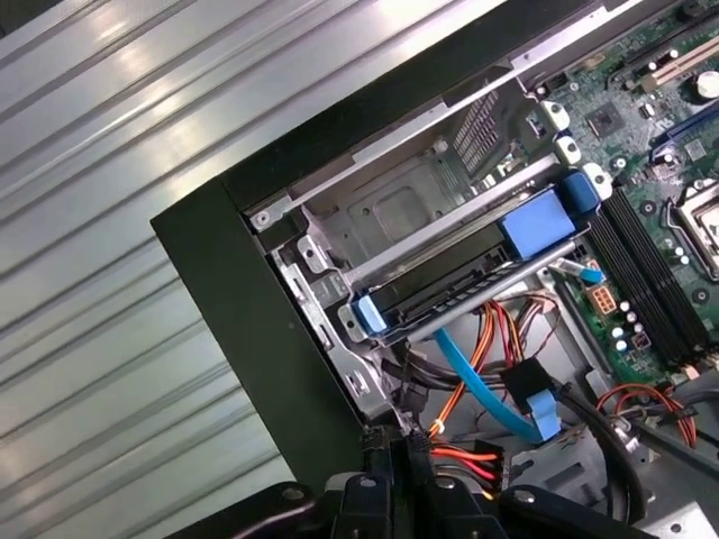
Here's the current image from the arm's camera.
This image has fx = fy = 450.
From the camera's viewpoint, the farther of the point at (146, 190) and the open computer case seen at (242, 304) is the point at (146, 190).
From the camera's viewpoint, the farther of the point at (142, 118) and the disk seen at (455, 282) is the point at (142, 118).
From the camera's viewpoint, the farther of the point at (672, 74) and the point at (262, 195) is the point at (672, 74).
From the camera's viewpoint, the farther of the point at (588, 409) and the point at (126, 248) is the point at (126, 248).
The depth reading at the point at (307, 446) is 0.18 metres.
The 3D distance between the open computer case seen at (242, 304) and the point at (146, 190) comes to 0.24 metres.
